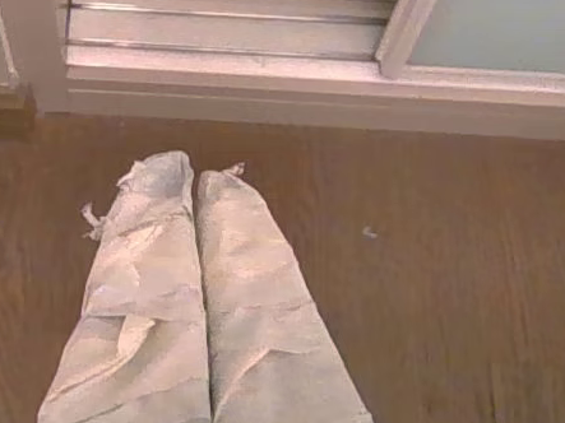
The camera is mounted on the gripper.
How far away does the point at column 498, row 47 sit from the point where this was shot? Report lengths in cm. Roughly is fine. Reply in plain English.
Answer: It's 78 cm away.
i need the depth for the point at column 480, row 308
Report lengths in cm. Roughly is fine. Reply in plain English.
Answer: About 79 cm.
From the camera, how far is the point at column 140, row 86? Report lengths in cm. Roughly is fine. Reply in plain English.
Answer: Maybe 78 cm.
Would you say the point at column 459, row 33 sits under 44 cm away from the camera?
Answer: no
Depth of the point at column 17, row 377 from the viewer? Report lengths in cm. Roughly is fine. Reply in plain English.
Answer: I'd estimate 69 cm.
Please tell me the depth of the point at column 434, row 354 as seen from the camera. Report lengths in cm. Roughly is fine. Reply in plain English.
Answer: Approximately 76 cm.
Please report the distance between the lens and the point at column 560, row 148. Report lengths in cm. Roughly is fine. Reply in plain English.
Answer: Estimated at 88 cm.
